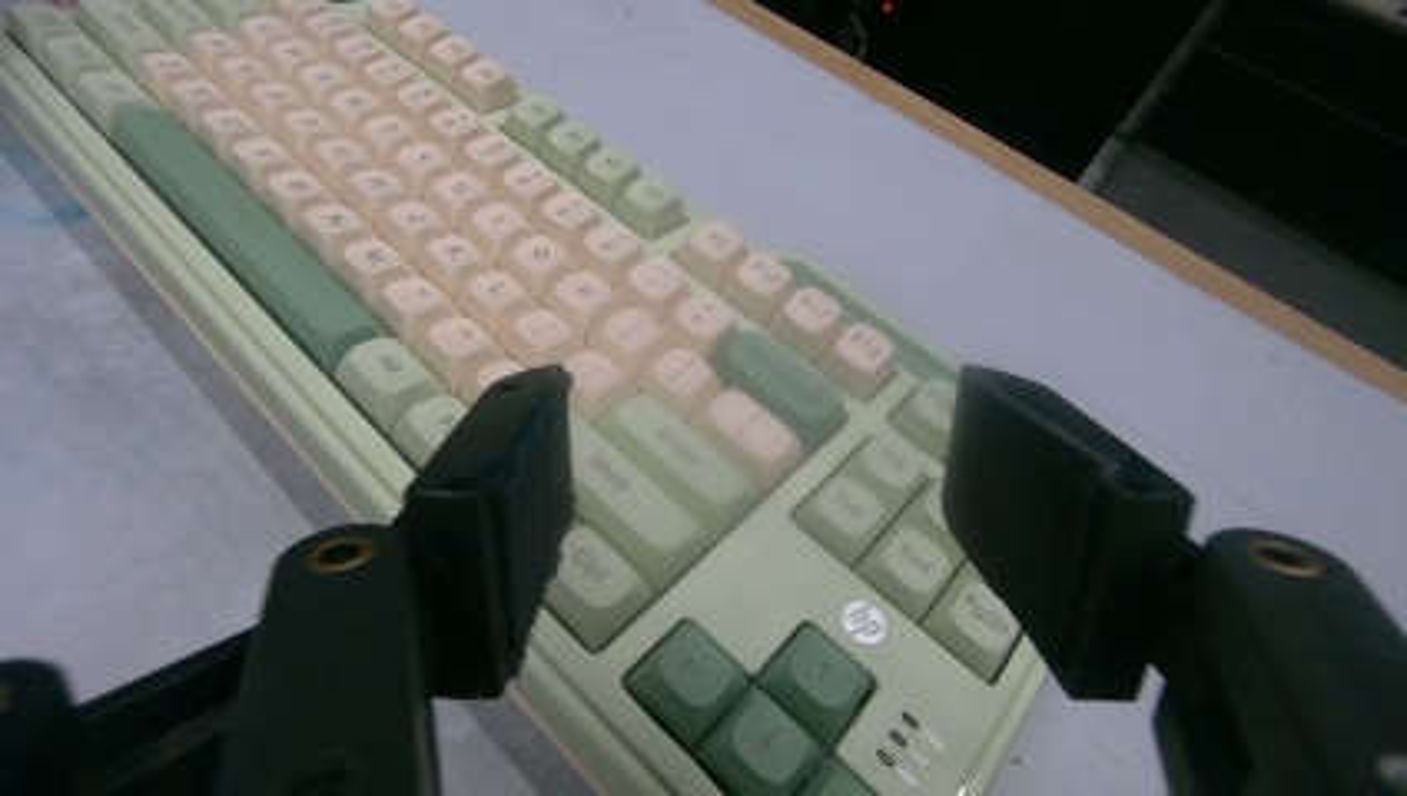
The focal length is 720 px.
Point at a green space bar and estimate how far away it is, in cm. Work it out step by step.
Location: (250, 240)
Edges: (217, 254), (264, 211)
Apparent span = sqrt((264 - 217)^2 + (254 - 211)^2) = 64 px
Physical span: about 1.6 cm
Depth = focal length * physical span / apparent span = 720 * 1.6 / 64 = 18.0 cm
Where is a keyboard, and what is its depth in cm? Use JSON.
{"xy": [396, 233], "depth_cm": 20.5}
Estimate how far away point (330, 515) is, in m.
0.172
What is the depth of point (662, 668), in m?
0.139
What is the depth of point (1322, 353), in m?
0.376
